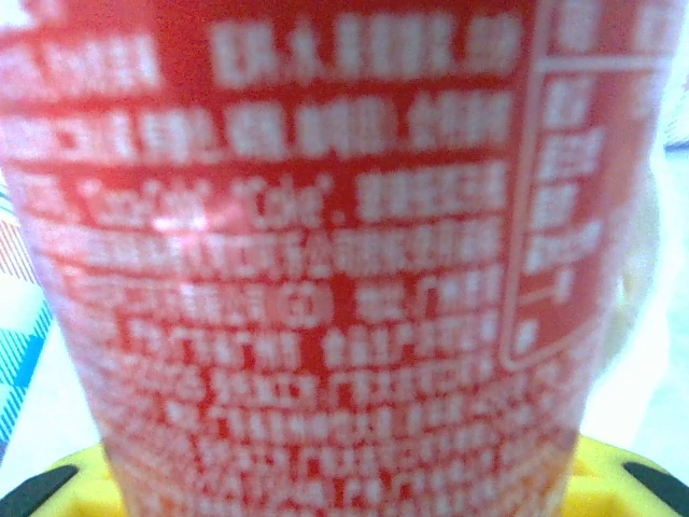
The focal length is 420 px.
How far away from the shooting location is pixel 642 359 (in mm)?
158

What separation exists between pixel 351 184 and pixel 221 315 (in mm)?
20

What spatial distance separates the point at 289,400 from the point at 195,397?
0.036 ft

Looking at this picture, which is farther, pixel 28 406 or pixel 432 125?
pixel 28 406

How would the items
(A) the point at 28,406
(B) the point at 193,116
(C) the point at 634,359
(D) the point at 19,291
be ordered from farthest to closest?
(D) the point at 19,291 > (A) the point at 28,406 > (C) the point at 634,359 > (B) the point at 193,116

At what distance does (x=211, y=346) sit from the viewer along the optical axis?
0.157 ft

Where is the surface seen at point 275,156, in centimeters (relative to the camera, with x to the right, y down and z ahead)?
(-0.6, -1.0, 4.2)

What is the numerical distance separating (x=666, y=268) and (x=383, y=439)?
169 millimetres

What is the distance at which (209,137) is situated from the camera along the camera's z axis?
0.042 m

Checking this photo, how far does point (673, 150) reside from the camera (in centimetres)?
48.0

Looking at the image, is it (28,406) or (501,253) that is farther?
(28,406)

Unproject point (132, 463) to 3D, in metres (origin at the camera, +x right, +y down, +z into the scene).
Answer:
(-0.027, 0.027, 0.055)

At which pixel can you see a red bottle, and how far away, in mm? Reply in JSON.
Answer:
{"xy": [323, 269], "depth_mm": 45}

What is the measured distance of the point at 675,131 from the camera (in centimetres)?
46.3

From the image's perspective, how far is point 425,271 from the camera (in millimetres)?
47

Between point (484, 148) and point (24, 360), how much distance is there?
0.919 meters

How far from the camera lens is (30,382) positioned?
68.4 cm

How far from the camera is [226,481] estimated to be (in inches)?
2.04
